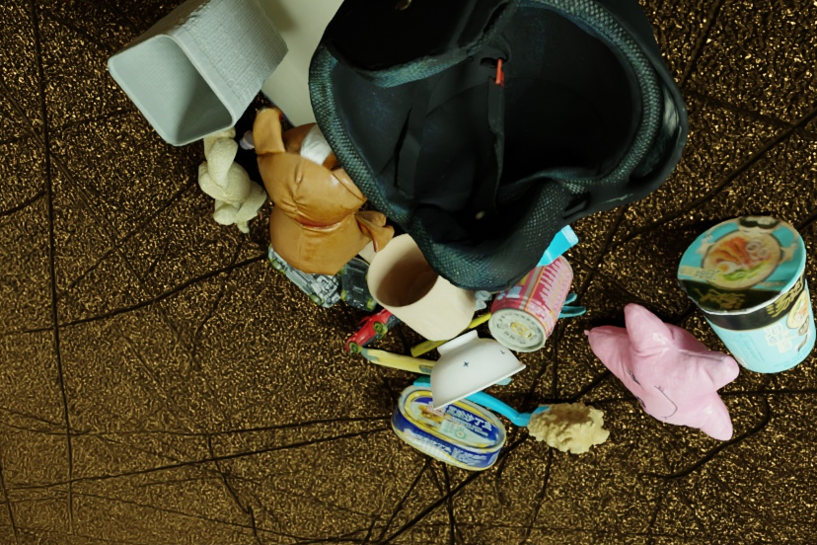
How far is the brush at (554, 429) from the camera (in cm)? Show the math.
Edge pixels: (464, 399), (603, 415)
True size across the line of sight ≈ 17.1 cm
Size in the image = √((603 - 464)² + (415 - 399)²) = 140 px
Focal length ≈ 910 px
Distance = focal length × true size / size in the image = 910 × 17.1 / 140 = 111.2 cm
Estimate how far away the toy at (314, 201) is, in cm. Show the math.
Edge pixels: (264, 108), (380, 249)
True size across the line of sight ≈ 16.9 cm
Size in the image = √((380 - 264)² + (249 - 108)²) = 183 px
Distance = focal length × true size / size in the image = 910 × 16.9 / 183 = 84.0 cm
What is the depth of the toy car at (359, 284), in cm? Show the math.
Edge pixels: (355, 256), (365, 311)
True size across the line of sight ≈ 6.4 cm
Size in the image = √((365 - 355)² + (311 - 256)²) = 56 px
Distance = focal length × true size / size in the image = 910 × 6.4 / 56 = 104.0 cm
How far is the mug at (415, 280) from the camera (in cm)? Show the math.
Edge pixels: (375, 254), (463, 331)
True size across the line of sight ≈ 12.4 cm
Size in the image = √((463 - 375)² + (331 - 254)²) = 117 px
Distance = focal length × true size / size in the image = 910 × 12.4 / 117 = 96.4 cm
